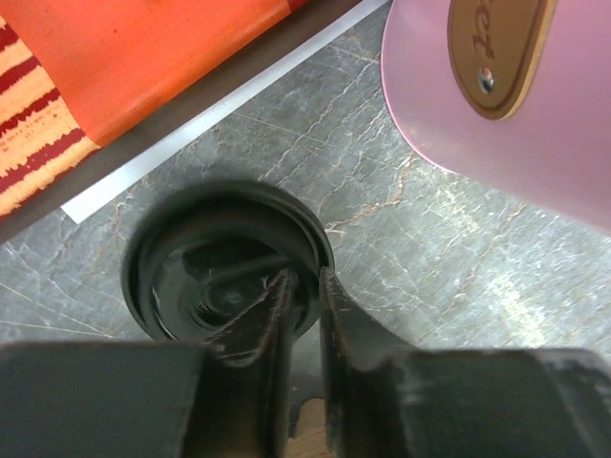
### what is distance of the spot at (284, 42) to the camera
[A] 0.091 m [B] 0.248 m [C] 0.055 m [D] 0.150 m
[D] 0.150 m

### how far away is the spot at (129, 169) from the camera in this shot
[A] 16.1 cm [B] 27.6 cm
[A] 16.1 cm

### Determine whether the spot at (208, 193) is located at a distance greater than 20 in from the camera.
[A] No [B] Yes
[A] No

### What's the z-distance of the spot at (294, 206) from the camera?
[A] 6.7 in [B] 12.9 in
[A] 6.7 in

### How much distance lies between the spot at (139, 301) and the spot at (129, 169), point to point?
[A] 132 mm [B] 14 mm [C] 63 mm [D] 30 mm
[C] 63 mm

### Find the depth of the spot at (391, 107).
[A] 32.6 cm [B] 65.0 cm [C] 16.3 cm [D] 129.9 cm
[C] 16.3 cm

